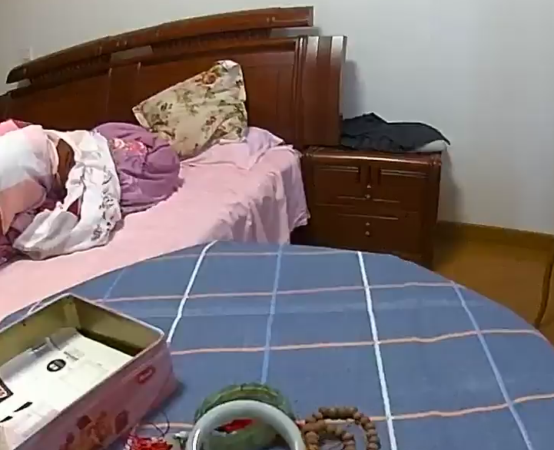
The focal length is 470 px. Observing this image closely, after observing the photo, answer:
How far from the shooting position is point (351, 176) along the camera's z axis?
178.3cm

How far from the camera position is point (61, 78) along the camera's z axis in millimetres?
2257

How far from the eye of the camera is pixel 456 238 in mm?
2099

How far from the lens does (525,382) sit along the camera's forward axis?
1.004 feet

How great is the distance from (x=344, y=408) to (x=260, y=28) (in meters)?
1.917

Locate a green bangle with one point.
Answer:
[258,392]

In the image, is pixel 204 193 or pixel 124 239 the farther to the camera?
pixel 204 193

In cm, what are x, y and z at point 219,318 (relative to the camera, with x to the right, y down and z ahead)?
(-5.4, 8.5, 43.2)

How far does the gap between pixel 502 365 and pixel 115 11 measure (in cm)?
247.6

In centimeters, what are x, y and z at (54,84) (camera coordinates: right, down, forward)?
(-117.6, -82.0, 226.1)

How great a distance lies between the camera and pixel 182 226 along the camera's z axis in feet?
3.821

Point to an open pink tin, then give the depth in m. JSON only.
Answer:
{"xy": [74, 438], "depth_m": 0.262}

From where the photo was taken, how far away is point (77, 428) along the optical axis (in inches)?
10.43

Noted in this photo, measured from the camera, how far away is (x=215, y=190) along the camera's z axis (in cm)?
143.2

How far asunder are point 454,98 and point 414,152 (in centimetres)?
40.1

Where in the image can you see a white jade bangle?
[298, 446]

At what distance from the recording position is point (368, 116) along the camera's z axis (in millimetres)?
2054

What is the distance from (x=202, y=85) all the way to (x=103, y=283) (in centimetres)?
150.8

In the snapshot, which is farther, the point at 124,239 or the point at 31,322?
the point at 124,239

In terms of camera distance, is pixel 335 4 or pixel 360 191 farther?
pixel 335 4
